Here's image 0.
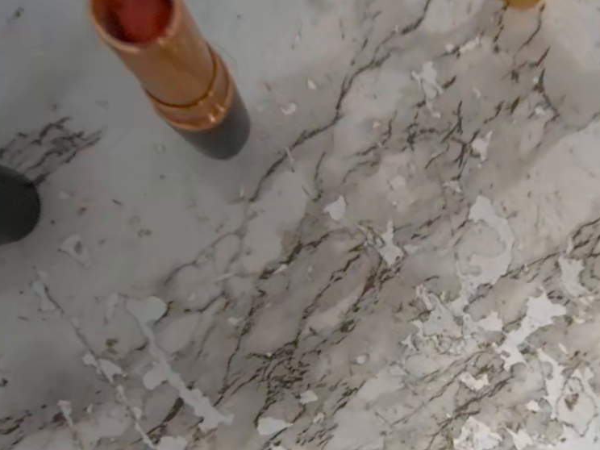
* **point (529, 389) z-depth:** 0.159 metres
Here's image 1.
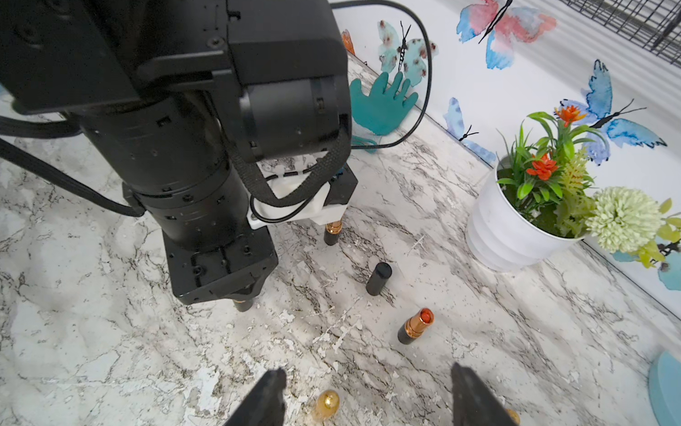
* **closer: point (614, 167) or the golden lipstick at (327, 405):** The golden lipstick at (327, 405)
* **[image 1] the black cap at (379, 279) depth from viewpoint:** 0.339 metres
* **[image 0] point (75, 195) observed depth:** 0.178 metres
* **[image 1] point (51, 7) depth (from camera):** 0.090 metres
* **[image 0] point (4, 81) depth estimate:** 0.184 metres
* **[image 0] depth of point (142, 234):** 0.175 metres
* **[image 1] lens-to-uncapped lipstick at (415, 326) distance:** 0.303 metres
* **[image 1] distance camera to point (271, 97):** 0.132 metres
